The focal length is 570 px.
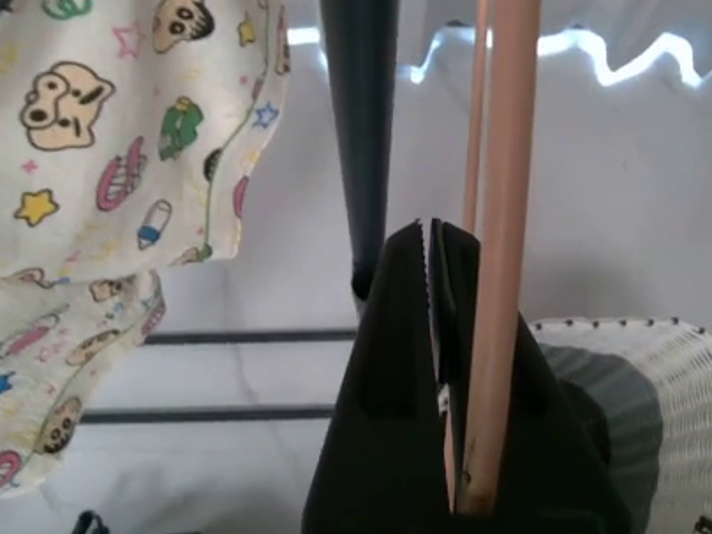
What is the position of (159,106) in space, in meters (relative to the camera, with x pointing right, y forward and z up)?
(-0.127, 0.374, 0.104)

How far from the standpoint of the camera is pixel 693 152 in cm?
117.1

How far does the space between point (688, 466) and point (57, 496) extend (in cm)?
101.8

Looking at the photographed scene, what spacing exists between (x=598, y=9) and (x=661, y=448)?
861 millimetres

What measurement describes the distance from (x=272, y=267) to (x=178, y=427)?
341 millimetres

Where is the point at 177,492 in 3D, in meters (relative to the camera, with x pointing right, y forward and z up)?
(-0.319, 1.039, -0.404)

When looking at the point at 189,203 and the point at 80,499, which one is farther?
the point at 80,499

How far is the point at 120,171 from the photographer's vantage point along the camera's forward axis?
367 millimetres

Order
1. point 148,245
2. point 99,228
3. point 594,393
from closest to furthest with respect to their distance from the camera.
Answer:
point 99,228, point 148,245, point 594,393

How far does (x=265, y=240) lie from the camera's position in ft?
3.74

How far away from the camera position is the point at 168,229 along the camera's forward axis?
1.475 feet

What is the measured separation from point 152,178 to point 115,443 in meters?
0.81

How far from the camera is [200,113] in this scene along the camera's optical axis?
0.41 m

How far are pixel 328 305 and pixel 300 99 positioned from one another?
0.44 m

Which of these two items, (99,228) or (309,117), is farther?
(309,117)

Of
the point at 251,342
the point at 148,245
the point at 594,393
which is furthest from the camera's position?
the point at 251,342

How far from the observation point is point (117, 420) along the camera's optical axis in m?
1.07

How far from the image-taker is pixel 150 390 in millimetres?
1080

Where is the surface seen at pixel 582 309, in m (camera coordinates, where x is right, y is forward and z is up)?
(0.445, 1.101, -0.083)

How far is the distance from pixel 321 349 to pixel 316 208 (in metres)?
0.28

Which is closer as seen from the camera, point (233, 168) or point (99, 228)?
point (99, 228)

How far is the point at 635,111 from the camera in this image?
1.19 metres

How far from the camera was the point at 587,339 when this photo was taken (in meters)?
0.72
